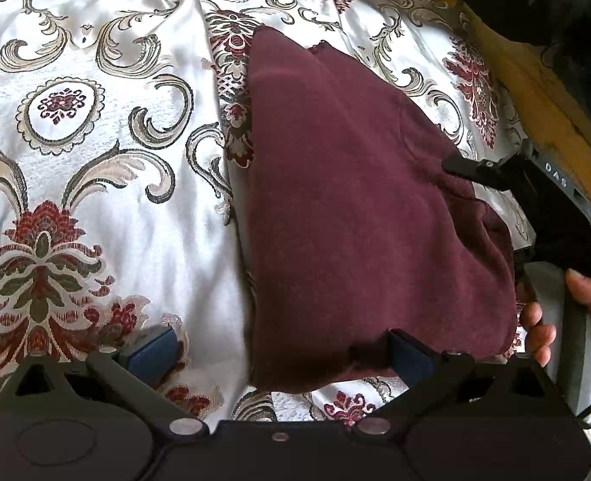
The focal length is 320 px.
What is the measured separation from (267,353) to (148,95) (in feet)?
0.624

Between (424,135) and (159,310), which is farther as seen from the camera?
(424,135)

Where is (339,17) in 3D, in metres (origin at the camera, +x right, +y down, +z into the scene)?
(0.059, -0.286, 0.338)

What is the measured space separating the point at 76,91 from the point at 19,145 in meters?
0.060

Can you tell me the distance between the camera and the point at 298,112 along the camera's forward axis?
0.197 meters

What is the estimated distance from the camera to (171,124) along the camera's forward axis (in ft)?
0.651

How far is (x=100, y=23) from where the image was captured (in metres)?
0.205

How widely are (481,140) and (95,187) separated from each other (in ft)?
1.458

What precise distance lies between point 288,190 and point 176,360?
0.102m

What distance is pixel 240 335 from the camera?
0.151 m

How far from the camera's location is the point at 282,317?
5.75 inches

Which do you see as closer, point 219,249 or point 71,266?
point 71,266

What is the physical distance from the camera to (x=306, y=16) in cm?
33.2

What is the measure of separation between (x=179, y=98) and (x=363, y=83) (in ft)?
0.551

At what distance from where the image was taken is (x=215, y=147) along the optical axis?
0.685ft

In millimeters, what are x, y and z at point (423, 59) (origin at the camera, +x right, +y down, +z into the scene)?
(169, -239, 350)

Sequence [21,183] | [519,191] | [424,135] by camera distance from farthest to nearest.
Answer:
[424,135], [519,191], [21,183]

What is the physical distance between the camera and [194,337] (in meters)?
0.142

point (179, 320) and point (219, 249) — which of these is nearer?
point (179, 320)

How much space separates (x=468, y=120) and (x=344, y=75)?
18.9cm

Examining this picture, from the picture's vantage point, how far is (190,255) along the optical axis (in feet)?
0.549

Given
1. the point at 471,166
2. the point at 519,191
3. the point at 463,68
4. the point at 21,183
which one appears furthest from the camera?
the point at 463,68

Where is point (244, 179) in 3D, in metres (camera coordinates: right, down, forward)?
(-0.033, -0.040, 0.209)
